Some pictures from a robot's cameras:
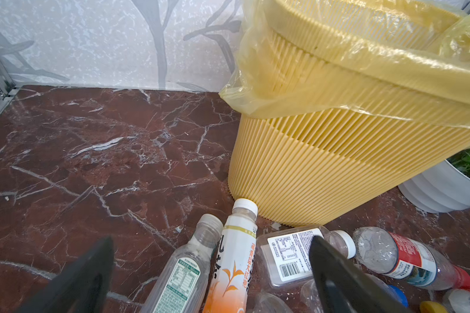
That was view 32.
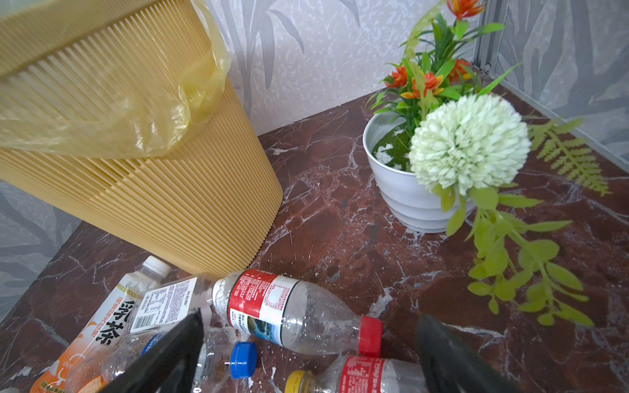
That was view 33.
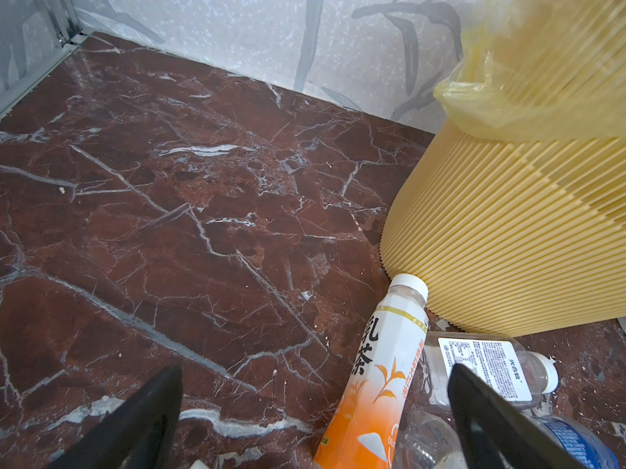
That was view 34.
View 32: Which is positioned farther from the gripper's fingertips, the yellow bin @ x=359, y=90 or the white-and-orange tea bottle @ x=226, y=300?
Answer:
The white-and-orange tea bottle
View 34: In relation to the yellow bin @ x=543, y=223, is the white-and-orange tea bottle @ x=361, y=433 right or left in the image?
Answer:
Left
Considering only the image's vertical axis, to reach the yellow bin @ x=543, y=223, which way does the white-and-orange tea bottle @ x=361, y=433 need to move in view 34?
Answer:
Up
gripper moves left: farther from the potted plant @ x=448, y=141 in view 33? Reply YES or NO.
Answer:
YES
